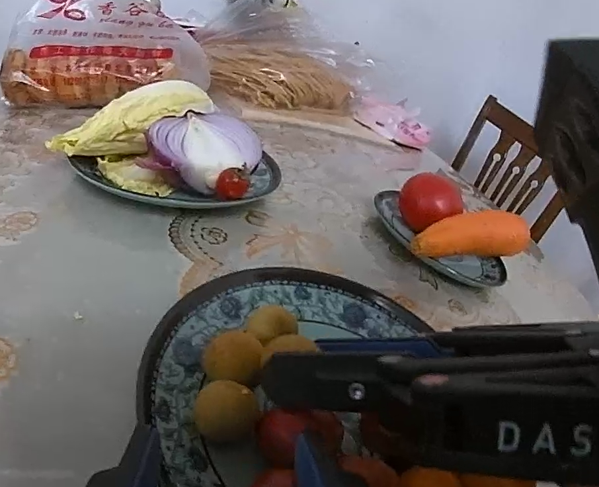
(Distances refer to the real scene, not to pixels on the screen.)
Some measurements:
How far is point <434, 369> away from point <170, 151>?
226 mm
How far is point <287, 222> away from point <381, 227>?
100 mm
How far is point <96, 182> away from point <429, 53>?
1386 mm
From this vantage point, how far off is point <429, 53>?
1299 mm
